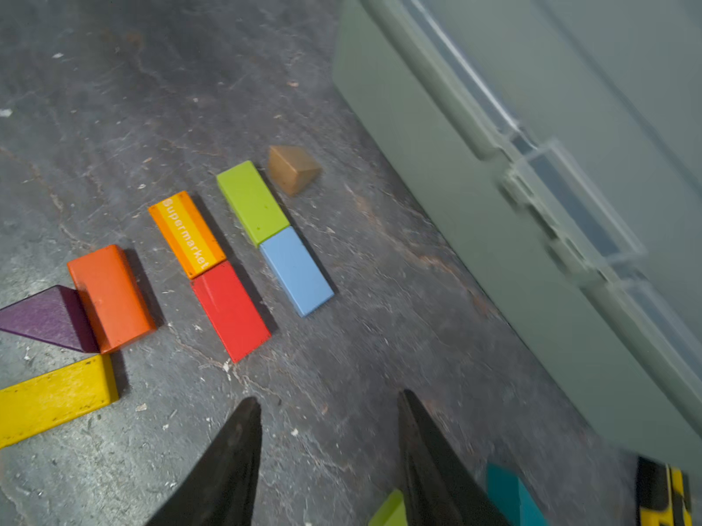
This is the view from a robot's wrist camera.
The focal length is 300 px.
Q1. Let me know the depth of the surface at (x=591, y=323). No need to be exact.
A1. Its depth is about 21 centimetres.

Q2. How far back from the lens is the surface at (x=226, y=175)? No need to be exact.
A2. About 22 centimetres from the camera.

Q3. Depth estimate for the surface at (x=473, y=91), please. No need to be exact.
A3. I'd say 19 centimetres.

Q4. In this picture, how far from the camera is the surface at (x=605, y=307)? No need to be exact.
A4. Estimated at 19 centimetres.

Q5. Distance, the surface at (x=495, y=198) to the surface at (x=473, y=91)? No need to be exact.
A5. Somewhere around 7 centimetres.

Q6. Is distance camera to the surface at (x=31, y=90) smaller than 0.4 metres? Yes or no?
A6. yes

